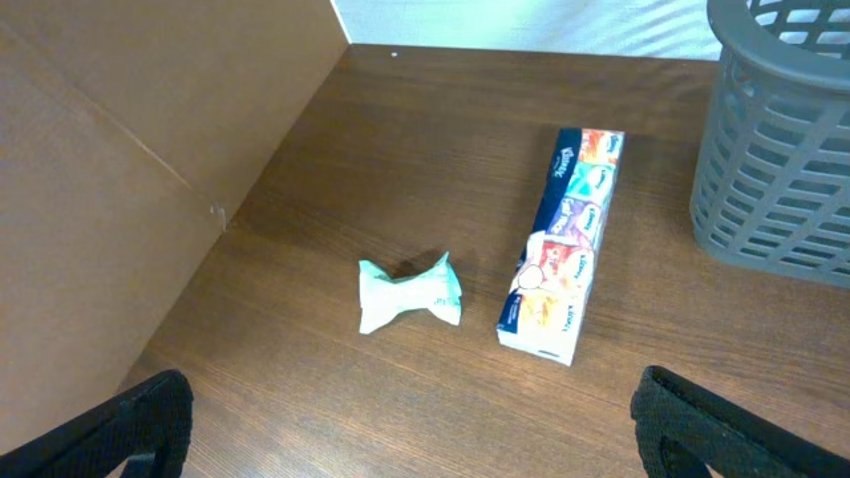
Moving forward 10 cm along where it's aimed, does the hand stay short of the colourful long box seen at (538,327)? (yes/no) Yes.
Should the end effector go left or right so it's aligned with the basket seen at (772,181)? Right.
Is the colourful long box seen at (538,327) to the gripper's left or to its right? Right.
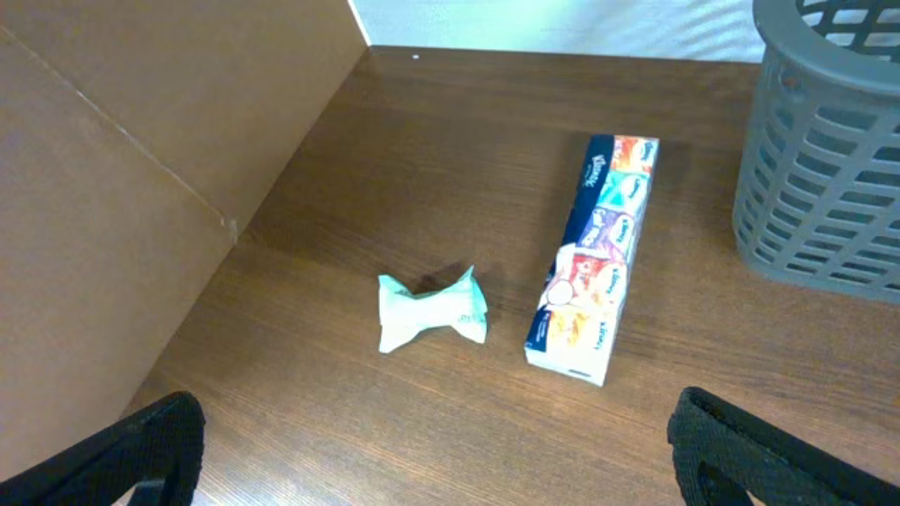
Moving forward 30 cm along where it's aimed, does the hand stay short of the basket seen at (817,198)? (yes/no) No.
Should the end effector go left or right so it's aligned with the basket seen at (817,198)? Right.
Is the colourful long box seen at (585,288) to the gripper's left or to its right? Right.
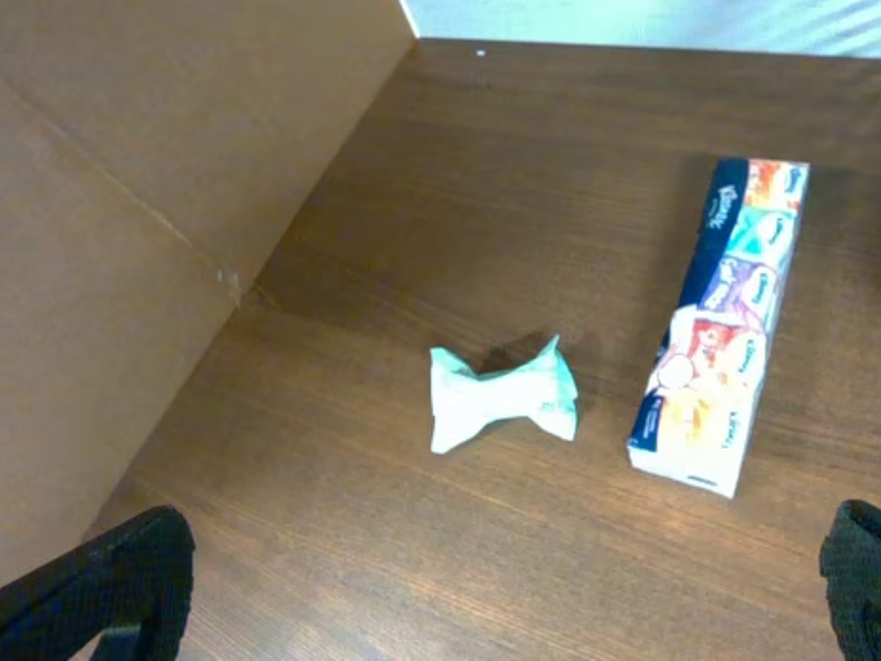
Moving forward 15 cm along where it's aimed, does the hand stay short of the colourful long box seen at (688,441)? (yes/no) Yes.
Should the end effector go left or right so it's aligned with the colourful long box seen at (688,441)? Right.
